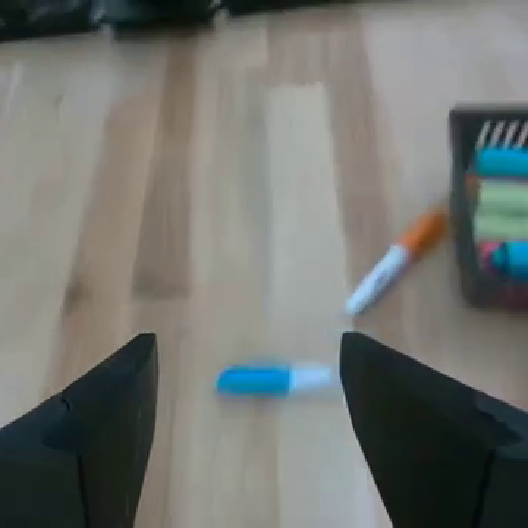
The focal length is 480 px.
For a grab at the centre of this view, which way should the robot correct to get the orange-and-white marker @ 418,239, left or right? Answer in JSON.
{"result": "right"}
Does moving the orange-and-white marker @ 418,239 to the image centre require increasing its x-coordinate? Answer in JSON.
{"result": "no"}
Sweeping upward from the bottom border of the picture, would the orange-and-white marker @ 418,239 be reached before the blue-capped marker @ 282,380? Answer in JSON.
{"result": "no"}
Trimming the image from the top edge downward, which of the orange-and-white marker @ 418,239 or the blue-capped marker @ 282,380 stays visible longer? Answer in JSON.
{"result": "the blue-capped marker"}
